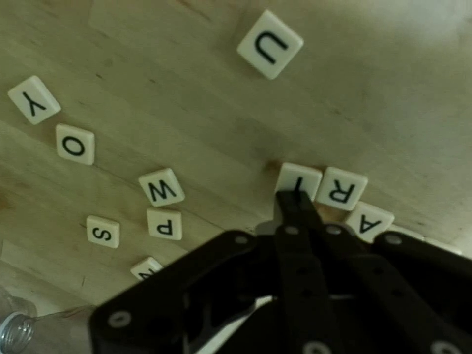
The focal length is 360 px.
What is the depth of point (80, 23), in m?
0.15
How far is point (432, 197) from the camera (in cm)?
16.2
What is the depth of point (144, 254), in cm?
22.1
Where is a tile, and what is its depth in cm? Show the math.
Pixel: (271, 44)
Edges: (251, 29), (289, 61)
Size in pixels = √((289 − 251)² + (61 − 29)²) = 50 px
True size ≈ 1.9 cm
Distance = focal length × true size / size in pixels = 360 × 1.9 / 50 = 13.7 cm
